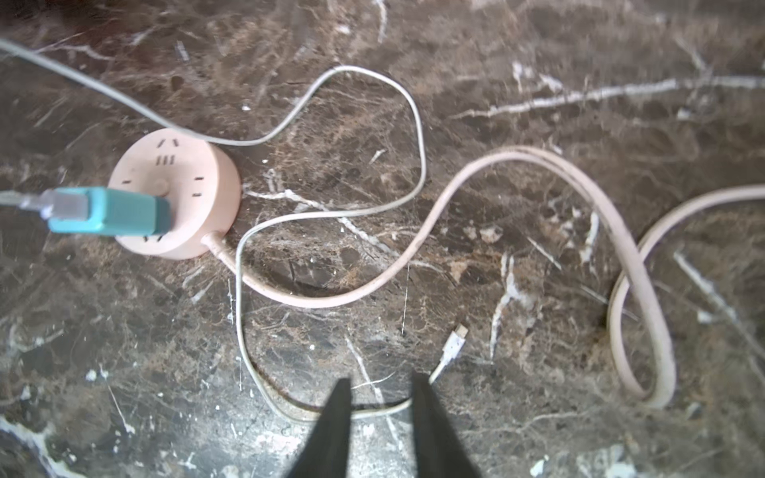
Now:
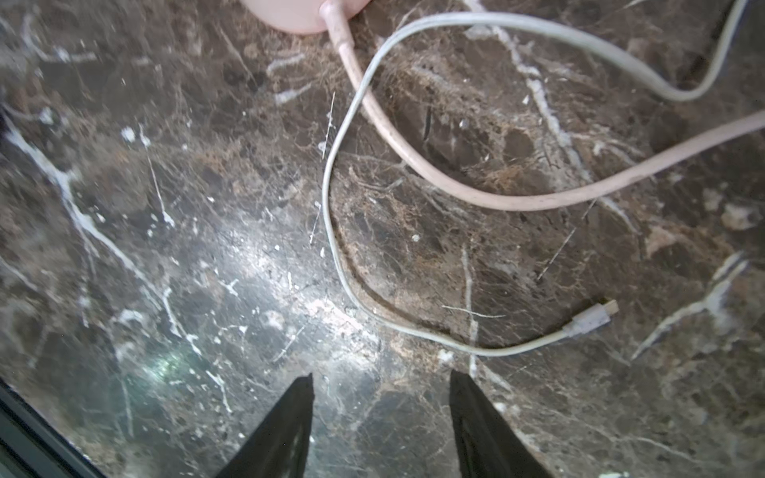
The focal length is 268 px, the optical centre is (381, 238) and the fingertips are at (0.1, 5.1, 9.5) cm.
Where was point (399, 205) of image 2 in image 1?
[292, 330]
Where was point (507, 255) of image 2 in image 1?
[375, 327]
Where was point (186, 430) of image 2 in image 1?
out of view
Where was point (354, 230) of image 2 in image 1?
[269, 364]
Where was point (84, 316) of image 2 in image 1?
out of view
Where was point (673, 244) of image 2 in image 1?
[467, 267]
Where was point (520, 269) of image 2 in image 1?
[388, 333]
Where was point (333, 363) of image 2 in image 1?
out of view
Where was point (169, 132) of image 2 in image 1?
[122, 359]
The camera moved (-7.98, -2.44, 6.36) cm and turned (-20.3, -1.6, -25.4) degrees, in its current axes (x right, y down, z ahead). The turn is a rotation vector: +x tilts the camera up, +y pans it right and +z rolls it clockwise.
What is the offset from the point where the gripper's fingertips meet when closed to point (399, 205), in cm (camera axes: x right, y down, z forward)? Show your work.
In image 1: (292, 330)
Lens distortion: small
With the camera's turn undone = (292, 330) rotated by (20.3, 1.6, 25.4) degrees = (293, 191)
Parallax in x = 293 - 399 = -106 px
Pixels from centre = 293 - 381 = -88 px
Depth = (focal length * move right - pixels from centre * move ahead) / parallax = (268 * (-7.98) - (-88) * 6.36) / (-106) = (-2138.64 - (-559.68)) / (-106) = -1578.96 / (-106) = 14.9 cm
Right of the camera = (x - centre x) * depth / focal length = (399 - 381) * 14.9 / 268 = 1.0 cm
Down from the camera = (y - centre y) * depth / focal length = (205 - 238) * 14.9 / 268 = -1.8 cm
Offset = (right, down, depth) - fingertips = (1.0, -1.8, 14.9) - (0.1, 5.1, 9.5) = (0.9, -6.9, 5.4) cm
If I closed now, would that point be between the fingertips? no
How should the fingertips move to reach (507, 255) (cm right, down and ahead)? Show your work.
In image 1: (375, 327)
Lens distortion: small
With the camera's turn undone = (375, 327) rotated by (20.3, 1.6, 25.4) degrees = (367, 223)
Parallax in x = 367 - 507 = -140 px
Pixels from centre = 367 - 381 = -14 px
Depth = (focal length * move right - pixels from centre * move ahead) / parallax = (268 * (-7.98) - (-14) * 6.36) / (-140) = (-2138.64 - (-89.04)) / (-140) = -2049.6 / (-140) = 14.6 cm
Right of the camera = (x - centre x) * depth / focal length = (507 - 381) * 14.6 / 268 = 6.9 cm
Down from the camera = (y - centre y) * depth / focal length = (255 - 238) * 14.6 / 268 = 0.9 cm
Offset = (right, down, depth) - fingertips = (6.9, 0.9, 14.6) - (0.1, 5.1, 9.5) = (6.8, -4.2, 5.1) cm
If I closed now, would that point be between the fingertips? no
